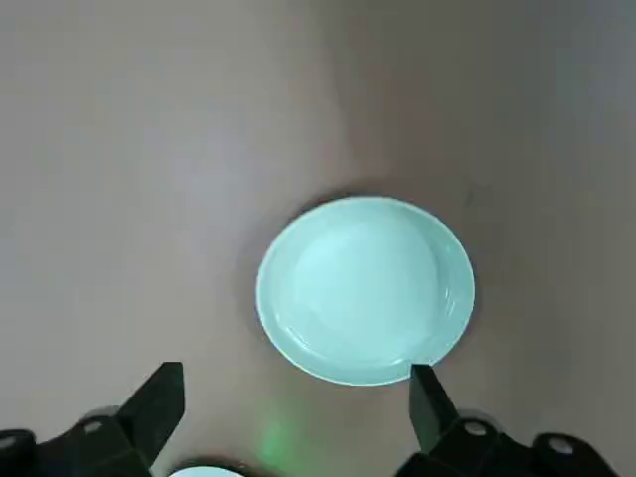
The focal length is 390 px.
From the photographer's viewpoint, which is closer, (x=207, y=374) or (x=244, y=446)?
(x=207, y=374)

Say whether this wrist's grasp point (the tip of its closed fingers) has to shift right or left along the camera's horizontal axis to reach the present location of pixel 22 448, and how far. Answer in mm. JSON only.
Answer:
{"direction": "left", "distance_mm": 62}

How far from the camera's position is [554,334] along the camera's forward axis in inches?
14.83

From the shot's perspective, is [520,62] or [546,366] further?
[546,366]

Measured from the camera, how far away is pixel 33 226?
35.2 centimetres

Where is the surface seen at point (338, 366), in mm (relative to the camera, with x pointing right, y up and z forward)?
(19, -123, 387)

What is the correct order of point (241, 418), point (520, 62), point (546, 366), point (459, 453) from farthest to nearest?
point (241, 418) → point (546, 366) → point (520, 62) → point (459, 453)

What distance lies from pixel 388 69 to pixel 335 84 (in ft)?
0.136

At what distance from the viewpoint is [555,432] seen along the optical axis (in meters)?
0.427

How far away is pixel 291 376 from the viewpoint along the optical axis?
41.1cm

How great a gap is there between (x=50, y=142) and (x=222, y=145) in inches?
5.78

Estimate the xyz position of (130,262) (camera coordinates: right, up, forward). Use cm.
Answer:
(-17.9, -1.8, 36.4)

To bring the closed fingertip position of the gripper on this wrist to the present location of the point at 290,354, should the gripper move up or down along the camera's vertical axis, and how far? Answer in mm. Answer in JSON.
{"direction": "down", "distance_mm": 56}

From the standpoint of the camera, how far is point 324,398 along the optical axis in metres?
0.422

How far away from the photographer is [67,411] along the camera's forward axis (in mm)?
441

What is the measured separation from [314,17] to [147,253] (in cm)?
24.8

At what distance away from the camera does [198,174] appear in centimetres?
32.9

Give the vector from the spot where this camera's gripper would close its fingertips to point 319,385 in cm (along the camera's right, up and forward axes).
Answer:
(0.8, -10.1, 25.8)

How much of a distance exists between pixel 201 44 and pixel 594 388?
0.496 metres

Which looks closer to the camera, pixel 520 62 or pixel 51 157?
pixel 520 62

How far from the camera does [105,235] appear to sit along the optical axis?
1.161 feet

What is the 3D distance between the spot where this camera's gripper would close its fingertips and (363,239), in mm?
199

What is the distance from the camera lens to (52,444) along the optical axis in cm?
9.8

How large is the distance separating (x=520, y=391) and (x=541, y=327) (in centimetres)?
8.1

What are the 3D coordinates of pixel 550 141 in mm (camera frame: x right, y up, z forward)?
(185, 82, 307)

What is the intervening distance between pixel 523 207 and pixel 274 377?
294mm

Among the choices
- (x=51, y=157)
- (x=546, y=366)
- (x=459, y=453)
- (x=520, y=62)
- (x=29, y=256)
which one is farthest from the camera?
(x=546, y=366)
